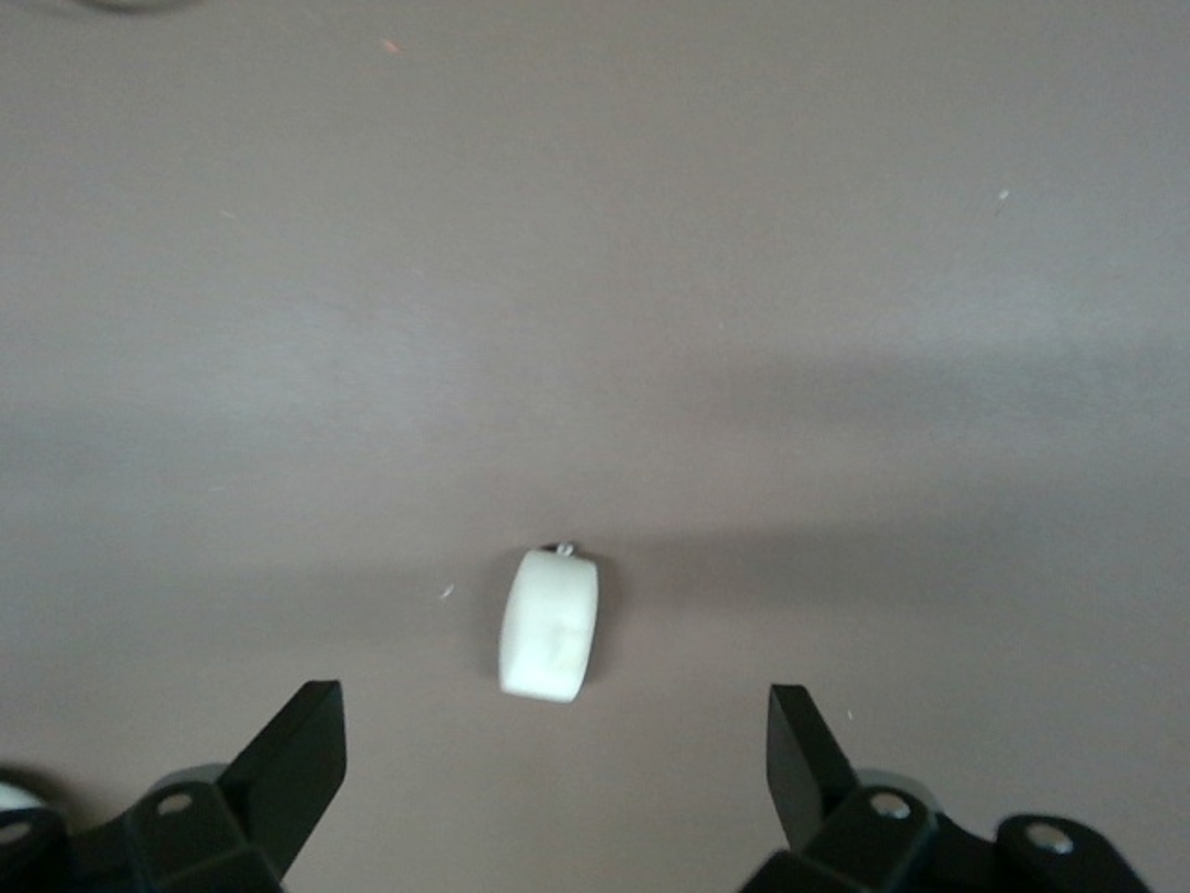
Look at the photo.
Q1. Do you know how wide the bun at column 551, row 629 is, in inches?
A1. 1.6 inches

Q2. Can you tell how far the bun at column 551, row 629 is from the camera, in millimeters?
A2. 302 millimeters

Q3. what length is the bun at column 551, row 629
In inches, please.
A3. 2.7 inches

